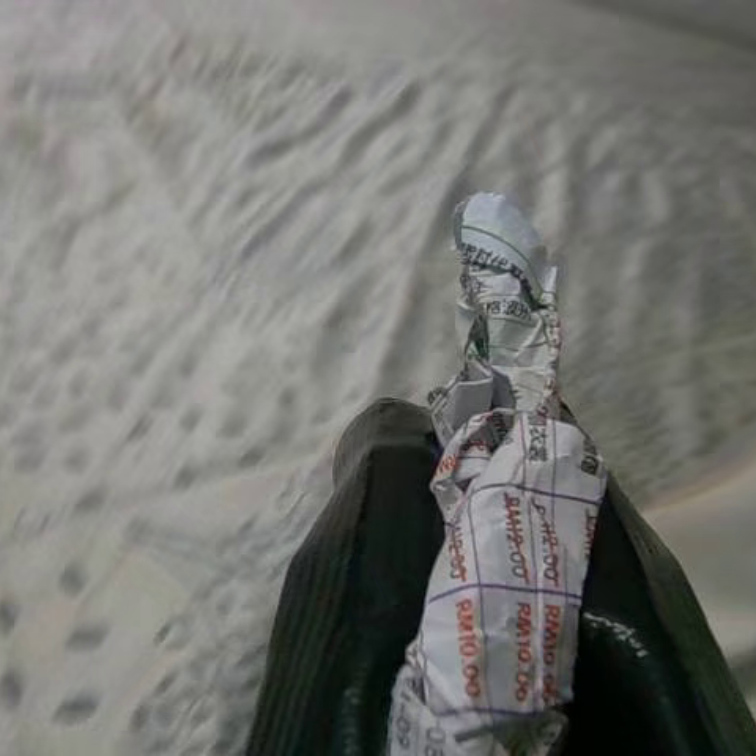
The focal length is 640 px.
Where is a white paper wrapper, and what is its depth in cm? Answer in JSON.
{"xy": [520, 476], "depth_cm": 6.3}
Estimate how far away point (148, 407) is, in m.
0.202
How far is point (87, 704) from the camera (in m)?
0.138
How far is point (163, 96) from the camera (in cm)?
37.3
